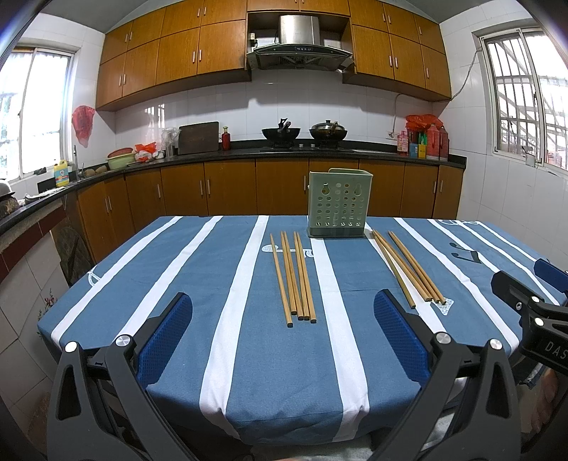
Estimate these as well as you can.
In this image, the depth of the pale green perforated utensil holder at [337, 204] is roughly 45 centimeters.
The direct distance between the pale green perforated utensil holder at [337, 204] and pixel [441, 320] works out to 31 centimeters.
In this image, the depth of pixel [173, 98] is roughly 174 centimeters.
From the viewpoint of this photo, pixel [390, 101] is 182 centimeters away.
